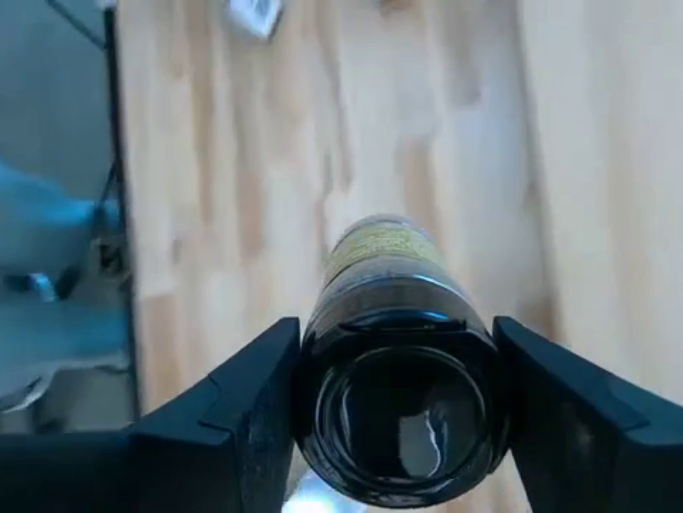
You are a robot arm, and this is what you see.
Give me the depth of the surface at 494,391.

about 3.4 in

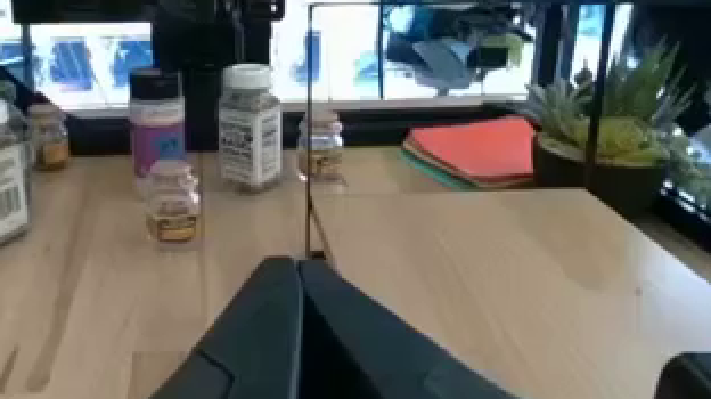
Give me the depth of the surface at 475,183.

about 26.1 in

